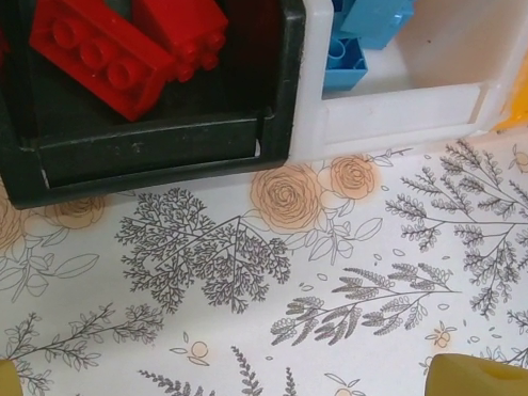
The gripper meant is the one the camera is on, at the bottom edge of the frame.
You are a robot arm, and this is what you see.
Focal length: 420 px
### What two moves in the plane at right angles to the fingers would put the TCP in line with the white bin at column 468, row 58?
right 131 mm; up 56 mm

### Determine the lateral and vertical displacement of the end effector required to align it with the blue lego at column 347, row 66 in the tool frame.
right 69 mm; up 51 mm

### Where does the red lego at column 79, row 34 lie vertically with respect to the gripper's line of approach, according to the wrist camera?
up 68 mm

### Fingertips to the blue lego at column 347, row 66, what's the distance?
about 190 mm

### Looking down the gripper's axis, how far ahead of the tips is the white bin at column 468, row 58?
about 164 mm

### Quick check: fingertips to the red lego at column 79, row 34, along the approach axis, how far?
about 136 mm

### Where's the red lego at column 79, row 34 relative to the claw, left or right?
left

